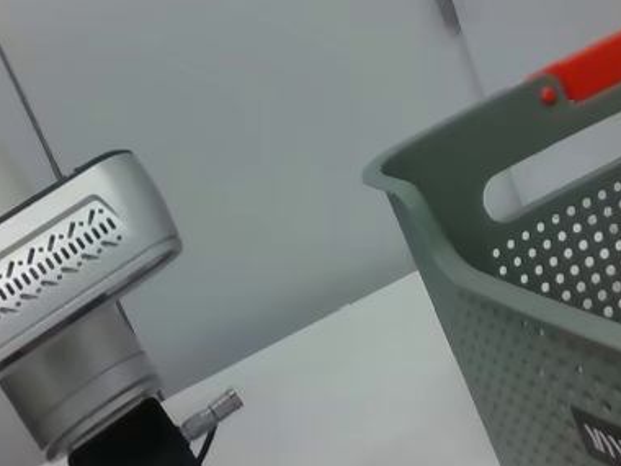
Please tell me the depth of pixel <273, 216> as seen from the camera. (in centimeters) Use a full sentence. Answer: The distance from the camera to pixel <273, 216> is 86.2 centimeters.
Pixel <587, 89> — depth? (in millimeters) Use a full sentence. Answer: Seen from the camera, pixel <587, 89> lies at a depth of 535 millimeters.
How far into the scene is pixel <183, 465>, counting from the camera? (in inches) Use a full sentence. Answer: The camera sees pixel <183, 465> at a depth of 16.4 inches.
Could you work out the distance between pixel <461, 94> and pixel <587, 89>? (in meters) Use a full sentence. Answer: From pixel <461, 94> to pixel <587, 89> it is 0.350 meters.
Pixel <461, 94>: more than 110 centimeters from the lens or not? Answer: no
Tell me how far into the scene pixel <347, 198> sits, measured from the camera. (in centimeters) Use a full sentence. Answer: Pixel <347, 198> has a depth from the camera of 87.7 centimeters.
